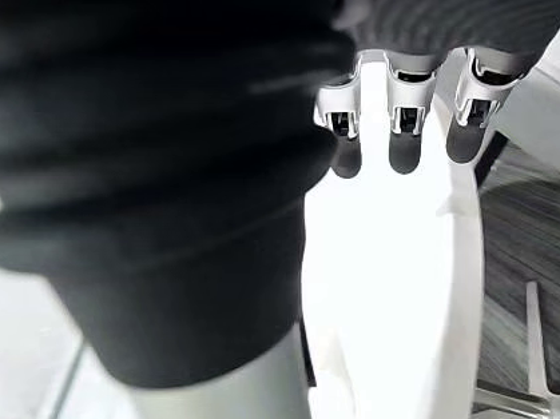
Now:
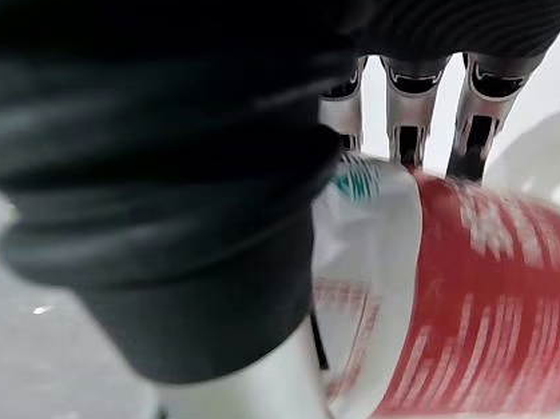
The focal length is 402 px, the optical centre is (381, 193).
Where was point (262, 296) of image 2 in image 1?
on the gripper
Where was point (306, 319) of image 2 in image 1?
on the gripper
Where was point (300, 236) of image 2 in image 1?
on the gripper
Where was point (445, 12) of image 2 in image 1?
on the gripper
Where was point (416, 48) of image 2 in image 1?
on the gripper
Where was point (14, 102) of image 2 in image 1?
on the gripper
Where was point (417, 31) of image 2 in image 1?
on the gripper
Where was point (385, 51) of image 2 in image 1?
on the gripper
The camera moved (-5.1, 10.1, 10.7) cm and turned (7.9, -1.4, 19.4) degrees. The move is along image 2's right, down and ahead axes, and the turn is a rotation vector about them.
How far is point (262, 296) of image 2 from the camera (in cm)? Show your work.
In image 1: it moves with the camera, so can't triangulate
Depth ~ 6.3 cm
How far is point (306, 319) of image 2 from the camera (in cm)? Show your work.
In image 1: it moves with the camera, so can't triangulate
Depth ~ 7.5 cm
